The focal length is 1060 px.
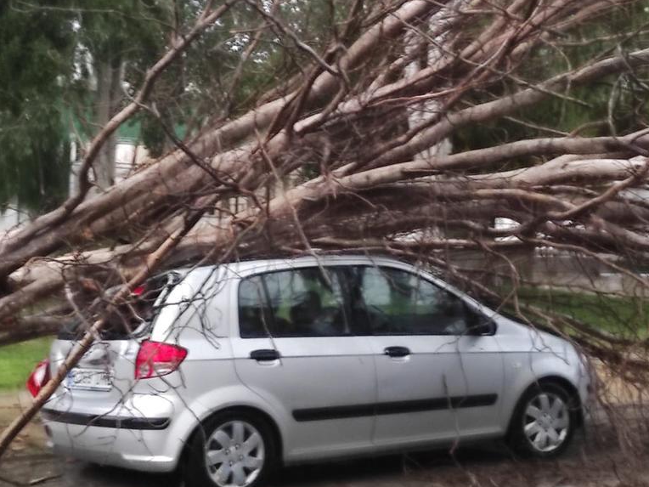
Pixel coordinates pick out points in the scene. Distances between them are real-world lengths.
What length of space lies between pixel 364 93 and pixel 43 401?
293cm

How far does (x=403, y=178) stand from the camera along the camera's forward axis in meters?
7.08

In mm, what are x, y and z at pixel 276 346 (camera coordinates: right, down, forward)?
(-310, 666, 6915)

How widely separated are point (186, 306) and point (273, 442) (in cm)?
109

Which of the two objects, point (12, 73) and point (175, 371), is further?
point (12, 73)

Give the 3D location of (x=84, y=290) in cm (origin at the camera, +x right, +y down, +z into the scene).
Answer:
(-155, 30, 695)

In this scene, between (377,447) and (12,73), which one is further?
(12,73)

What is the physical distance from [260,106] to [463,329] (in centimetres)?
219

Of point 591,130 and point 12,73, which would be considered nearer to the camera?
point 591,130

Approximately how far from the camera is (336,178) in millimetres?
7025

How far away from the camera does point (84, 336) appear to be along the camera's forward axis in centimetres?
641

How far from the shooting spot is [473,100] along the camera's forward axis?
306 inches

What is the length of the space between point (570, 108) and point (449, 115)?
224cm

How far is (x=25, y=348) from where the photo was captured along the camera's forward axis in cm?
1299

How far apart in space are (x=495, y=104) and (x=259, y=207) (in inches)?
77.0

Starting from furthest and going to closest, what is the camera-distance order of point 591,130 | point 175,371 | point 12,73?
point 12,73 → point 591,130 → point 175,371

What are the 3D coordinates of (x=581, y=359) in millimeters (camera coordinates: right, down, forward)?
(1724, 781, 7075)

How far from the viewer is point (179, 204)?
278 inches

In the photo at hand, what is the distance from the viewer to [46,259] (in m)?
7.33

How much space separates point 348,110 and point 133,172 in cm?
172

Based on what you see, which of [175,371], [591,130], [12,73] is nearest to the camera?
[175,371]

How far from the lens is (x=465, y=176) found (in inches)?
279

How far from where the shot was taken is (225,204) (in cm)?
688
